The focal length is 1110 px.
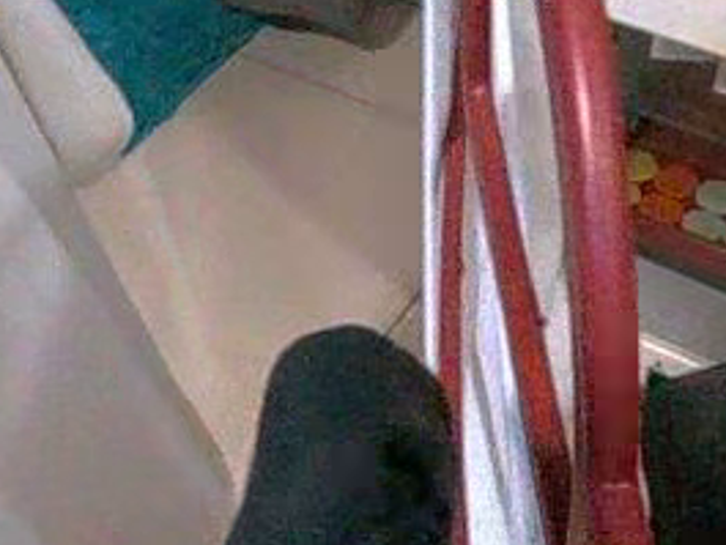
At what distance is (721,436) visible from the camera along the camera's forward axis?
0.076m

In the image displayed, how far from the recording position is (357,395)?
80mm

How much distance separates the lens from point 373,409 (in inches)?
3.09

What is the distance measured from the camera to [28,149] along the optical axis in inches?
16.42

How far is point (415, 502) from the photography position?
72mm

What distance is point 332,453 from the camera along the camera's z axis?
74mm

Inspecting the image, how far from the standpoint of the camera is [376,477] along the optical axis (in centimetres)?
7.2

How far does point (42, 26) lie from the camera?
447 millimetres

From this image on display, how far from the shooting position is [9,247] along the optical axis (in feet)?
1.227
